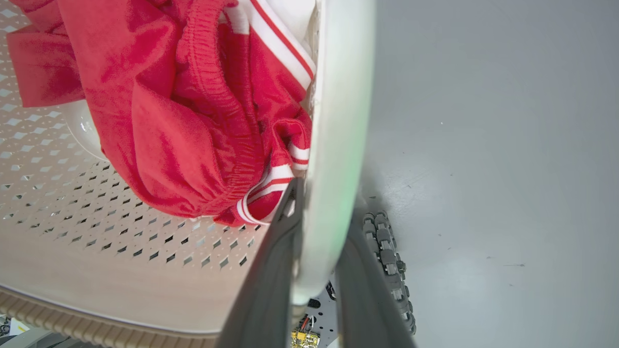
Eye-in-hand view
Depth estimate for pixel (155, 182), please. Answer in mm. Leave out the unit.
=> 154
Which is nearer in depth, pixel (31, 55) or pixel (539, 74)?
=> pixel (31, 55)
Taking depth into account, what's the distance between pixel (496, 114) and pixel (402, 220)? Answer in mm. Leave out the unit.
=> 249
